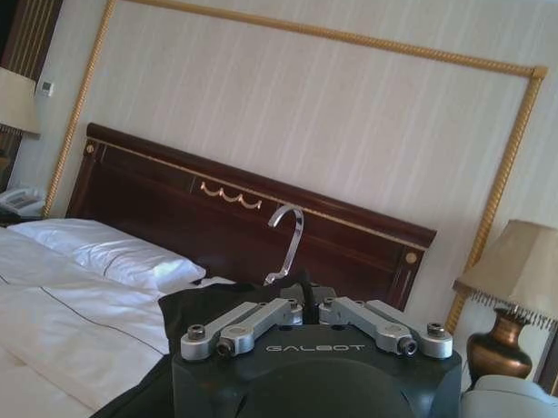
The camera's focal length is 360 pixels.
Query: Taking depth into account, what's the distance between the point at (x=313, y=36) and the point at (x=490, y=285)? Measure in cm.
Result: Around 140.8 centimeters, point to point.
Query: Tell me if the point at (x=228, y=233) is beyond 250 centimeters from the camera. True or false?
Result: false
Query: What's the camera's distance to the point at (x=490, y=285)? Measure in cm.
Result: About 121.5 centimeters.
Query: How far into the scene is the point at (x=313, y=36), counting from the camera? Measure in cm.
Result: Maybe 181.9 centimeters.
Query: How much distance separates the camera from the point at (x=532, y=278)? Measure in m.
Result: I'd estimate 1.153 meters.
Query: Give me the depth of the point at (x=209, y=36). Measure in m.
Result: Somewhere near 1.986 meters.
